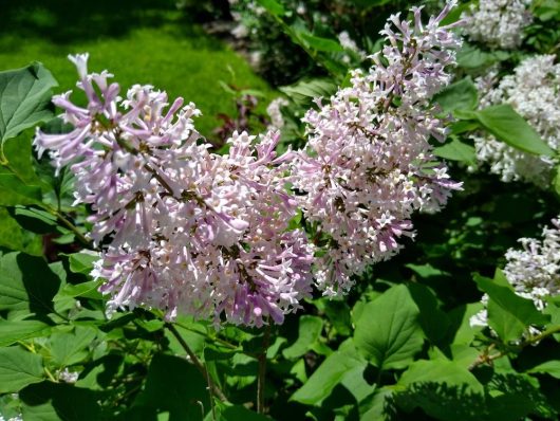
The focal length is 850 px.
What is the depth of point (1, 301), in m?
0.47
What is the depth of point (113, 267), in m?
0.40
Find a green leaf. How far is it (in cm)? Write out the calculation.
Location: (390, 329)
Opposite edges: (381, 369), (399, 285)
Span in pixels = √((399 - 381)² + (369 - 285)²) = 86 px
Physical span ≈ 5.3 cm
Depth = focal length · physical span / span in pixels = 850 · 5.3 / 86 = 52.4 cm
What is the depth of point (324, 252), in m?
0.44
